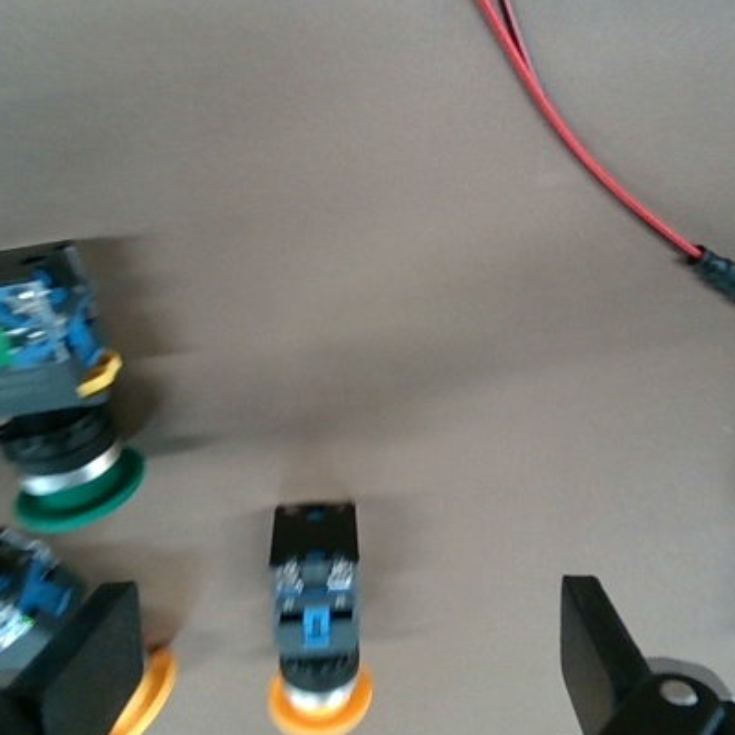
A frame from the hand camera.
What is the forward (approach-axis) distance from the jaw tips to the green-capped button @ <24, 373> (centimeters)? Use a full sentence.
For the fingertips to be even with the green-capped button @ <24, 373>, the arm must advance 3.0 centimeters.
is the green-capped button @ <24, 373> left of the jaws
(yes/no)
yes
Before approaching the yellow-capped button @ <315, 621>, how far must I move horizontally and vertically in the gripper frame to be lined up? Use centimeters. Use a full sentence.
The in-plane displacement from the gripper axis to the yellow-capped button @ <315, 621> amounts to 1.8 centimeters to the left and 4.3 centimeters down.
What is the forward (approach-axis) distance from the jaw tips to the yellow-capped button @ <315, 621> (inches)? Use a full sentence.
Along the tool axis, the yellow-capped button @ <315, 621> sits beyond the tool tip by 2.8 inches.
